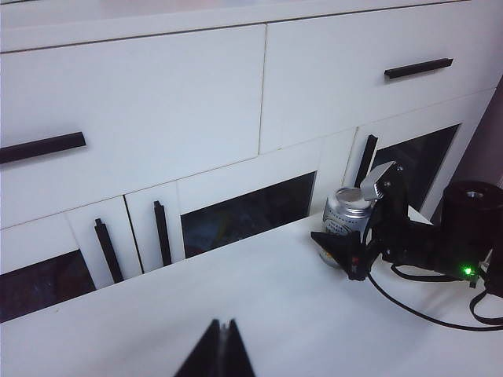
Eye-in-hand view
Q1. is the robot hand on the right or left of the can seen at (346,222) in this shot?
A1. left

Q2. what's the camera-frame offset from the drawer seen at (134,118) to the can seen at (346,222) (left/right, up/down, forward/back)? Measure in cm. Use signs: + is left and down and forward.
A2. -25.6, 12.5, 6.2

